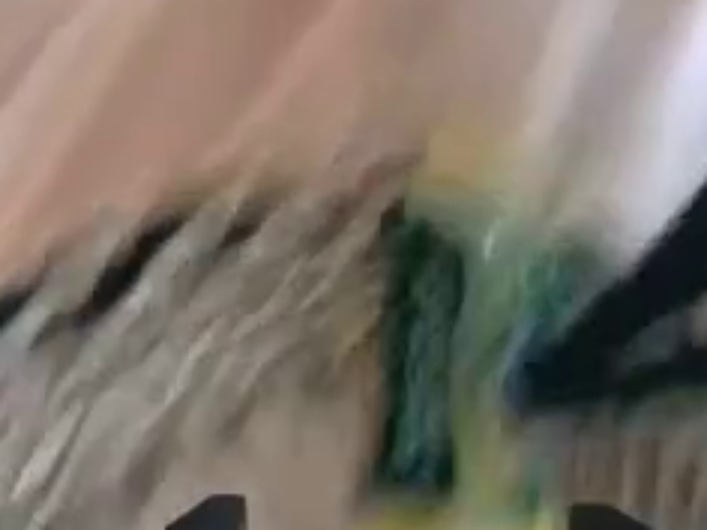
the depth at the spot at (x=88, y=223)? Depth: 0.116 metres.
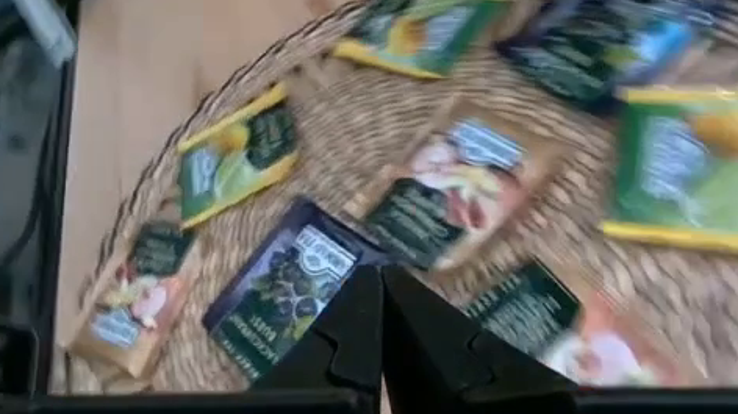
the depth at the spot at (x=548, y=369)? Depth: 0.065 metres.
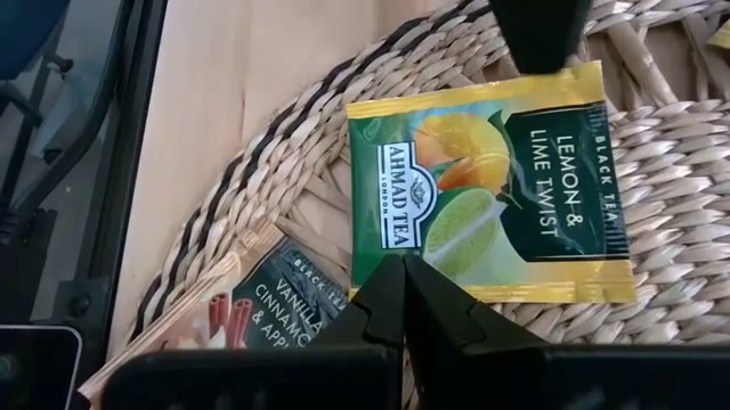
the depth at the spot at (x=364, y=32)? Depth: 0.144 metres.
